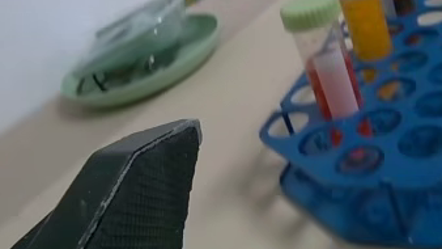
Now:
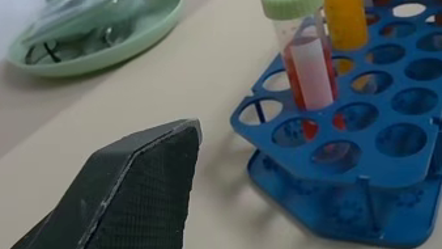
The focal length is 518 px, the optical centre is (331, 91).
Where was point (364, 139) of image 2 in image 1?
[386, 143]
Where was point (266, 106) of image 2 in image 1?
[294, 119]
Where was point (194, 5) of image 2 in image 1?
[231, 32]
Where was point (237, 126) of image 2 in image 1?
[266, 139]
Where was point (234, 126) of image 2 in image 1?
[263, 139]
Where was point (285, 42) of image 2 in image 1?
[308, 55]
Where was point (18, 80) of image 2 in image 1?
[71, 112]
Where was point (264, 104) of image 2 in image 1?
[292, 116]
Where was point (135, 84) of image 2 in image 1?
[176, 108]
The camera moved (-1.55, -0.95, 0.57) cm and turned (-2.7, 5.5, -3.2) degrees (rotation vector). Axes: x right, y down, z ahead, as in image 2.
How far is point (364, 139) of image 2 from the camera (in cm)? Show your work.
In image 1: (386, 143)
Lens distortion: small
Without the rotation = (386, 143) rotated by (2.7, -5.5, 3.2) degrees = (334, 120)
Parallax in x = 334 − 364 = -30 px
Pixels from centre = 334 − 331 = 3 px
Depth = (focal length × move right − pixels from centre × move ahead) / parallax = (518 × (-1.55) − 3 × 0.57) / (-30) = (-802.9 − 1.71) / (-30) = -804.61 / (-30) = 26.8 cm
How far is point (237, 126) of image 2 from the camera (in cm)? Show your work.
In image 1: (266, 139)
Lens distortion: small
Without the rotation = (266, 139) rotated by (2.7, -5.5, 3.2) degrees = (213, 110)
Parallax in x = 213 − 237 = -24 px
Pixels from centre = 213 − 331 = -118 px
Depth = (focal length × move right − pixels from centre × move ahead) / parallax = (518 × (-1.55) − (-118) × 0.57) / (-24) = (-802.9 − (-67.26)) / (-24) = -735.64 / (-24) = 30.7 cm
